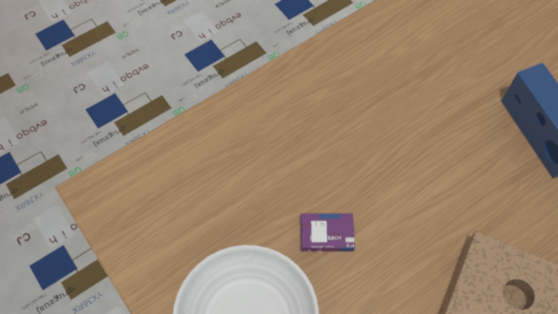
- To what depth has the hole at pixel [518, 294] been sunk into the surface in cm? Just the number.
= 2
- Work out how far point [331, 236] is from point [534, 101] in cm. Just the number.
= 25
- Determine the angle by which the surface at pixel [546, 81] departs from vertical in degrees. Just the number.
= 90
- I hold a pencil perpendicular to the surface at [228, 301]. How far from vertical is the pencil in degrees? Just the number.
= 0
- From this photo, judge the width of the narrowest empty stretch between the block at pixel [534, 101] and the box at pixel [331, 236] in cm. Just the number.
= 21
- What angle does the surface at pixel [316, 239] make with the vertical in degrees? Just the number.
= 90
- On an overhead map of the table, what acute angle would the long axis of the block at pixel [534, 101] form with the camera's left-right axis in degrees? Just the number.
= 68
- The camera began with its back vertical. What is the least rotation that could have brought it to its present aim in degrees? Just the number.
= 63
